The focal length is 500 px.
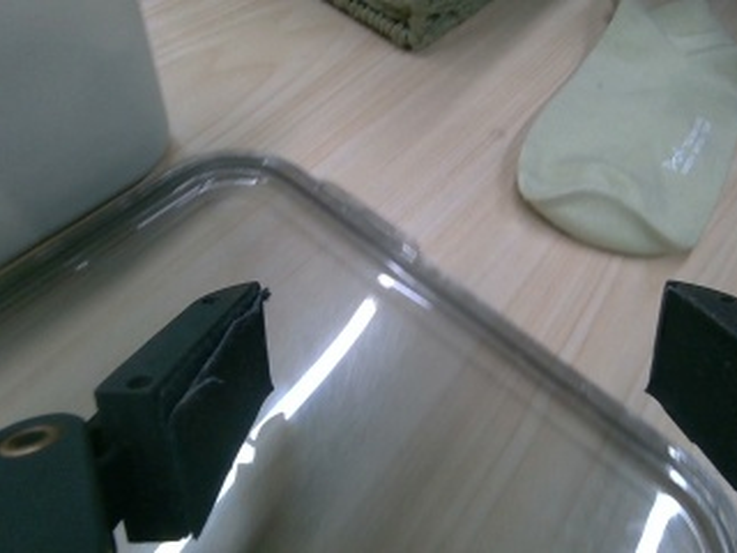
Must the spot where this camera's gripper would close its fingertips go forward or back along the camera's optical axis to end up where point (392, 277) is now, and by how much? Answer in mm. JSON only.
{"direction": "forward", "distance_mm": 44}

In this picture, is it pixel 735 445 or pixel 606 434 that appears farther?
pixel 606 434

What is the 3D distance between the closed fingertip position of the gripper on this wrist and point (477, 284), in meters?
0.049

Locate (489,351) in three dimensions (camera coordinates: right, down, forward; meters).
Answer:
(0.036, 0.022, 0.145)

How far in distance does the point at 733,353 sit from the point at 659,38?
0.232 m

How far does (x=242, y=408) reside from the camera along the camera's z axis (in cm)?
8.9

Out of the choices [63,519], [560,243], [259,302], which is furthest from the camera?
[560,243]

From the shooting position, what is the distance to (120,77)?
132 millimetres

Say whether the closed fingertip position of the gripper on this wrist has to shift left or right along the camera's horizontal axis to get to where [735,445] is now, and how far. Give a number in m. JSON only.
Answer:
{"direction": "right", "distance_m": 0.036}

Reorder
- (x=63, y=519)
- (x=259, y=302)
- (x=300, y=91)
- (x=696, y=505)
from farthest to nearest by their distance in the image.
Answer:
(x=300, y=91)
(x=696, y=505)
(x=259, y=302)
(x=63, y=519)

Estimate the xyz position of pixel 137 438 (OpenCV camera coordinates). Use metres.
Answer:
(-0.029, 0.020, 0.065)

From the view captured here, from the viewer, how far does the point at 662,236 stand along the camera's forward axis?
0.559 feet

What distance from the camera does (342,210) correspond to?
16.6cm

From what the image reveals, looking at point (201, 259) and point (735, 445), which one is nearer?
point (735, 445)

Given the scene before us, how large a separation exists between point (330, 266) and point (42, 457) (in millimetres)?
102

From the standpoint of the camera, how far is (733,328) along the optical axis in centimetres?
7.1

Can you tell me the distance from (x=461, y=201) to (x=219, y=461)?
123mm

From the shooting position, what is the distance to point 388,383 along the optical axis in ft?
0.453

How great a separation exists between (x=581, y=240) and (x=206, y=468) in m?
0.143

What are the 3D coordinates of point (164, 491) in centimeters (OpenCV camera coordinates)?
(-2.6, 2.8, 6.7)

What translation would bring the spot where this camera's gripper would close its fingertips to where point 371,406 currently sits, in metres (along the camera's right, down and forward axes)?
(-0.019, 0.029, 0.023)

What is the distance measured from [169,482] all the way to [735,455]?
0.082 m

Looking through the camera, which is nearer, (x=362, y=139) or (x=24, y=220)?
(x=24, y=220)

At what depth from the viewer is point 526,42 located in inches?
8.84

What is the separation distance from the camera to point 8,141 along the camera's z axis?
119 mm

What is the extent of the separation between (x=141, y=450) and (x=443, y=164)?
0.144 metres

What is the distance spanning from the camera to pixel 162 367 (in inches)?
2.70
